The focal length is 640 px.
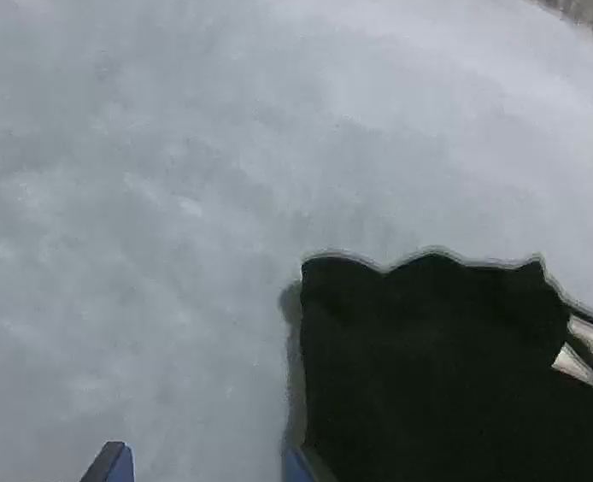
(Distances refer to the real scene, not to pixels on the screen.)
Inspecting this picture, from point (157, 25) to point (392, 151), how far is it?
7.72 inches

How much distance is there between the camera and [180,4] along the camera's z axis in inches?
19.90

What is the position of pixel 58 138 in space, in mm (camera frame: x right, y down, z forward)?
(-108, -49, 278)

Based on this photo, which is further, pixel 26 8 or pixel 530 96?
pixel 530 96

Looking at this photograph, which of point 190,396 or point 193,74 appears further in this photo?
point 193,74

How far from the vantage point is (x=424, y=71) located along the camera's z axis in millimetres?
572

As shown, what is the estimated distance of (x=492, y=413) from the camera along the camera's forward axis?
21.8 centimetres

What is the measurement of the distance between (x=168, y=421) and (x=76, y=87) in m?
0.211

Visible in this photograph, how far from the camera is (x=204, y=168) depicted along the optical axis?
0.302m

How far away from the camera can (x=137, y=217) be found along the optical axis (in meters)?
0.255

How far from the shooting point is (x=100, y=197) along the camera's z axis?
255 mm

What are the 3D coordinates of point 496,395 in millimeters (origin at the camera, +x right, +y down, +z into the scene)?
(76, 55, 226)

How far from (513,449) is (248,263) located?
126 mm

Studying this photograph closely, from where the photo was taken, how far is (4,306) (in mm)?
192

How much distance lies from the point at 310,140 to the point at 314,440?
218 millimetres

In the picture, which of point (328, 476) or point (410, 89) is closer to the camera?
point (328, 476)

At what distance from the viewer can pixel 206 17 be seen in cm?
49.9
